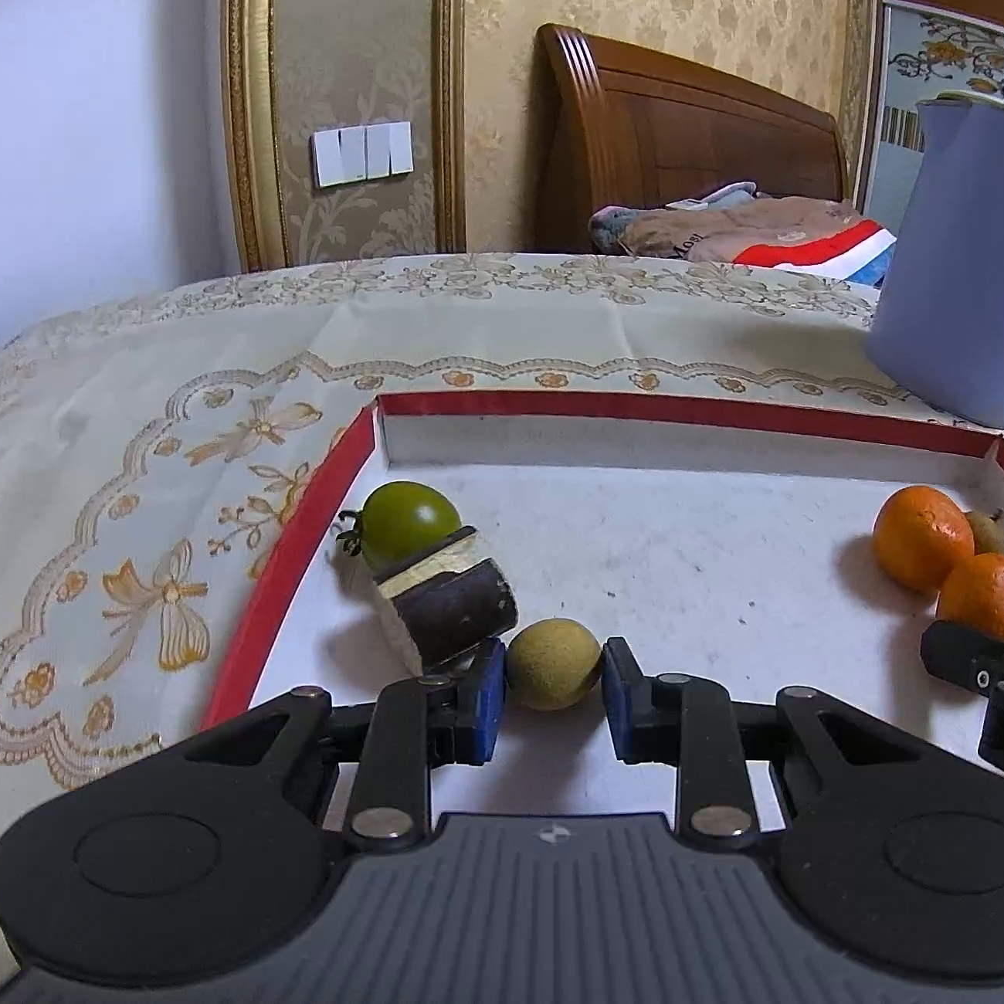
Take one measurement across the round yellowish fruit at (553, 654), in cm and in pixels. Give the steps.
Physical span ≈ 2.4 cm
Opposite edges: (553, 618), (553, 710)
Span in pixels = 710 - 618 = 92 px
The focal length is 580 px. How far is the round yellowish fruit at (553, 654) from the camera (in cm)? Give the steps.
Distance = focal length × physical span / span in pixels = 580 × 2.4 / 92 = 15.1 cm
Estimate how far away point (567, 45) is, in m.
0.867
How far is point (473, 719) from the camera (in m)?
0.099
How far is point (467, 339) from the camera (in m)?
0.367
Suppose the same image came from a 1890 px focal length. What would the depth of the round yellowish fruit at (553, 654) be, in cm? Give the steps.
Distance = focal length × physical span / span in pixels = 1890 × 2.4 / 92 = 49.3 cm
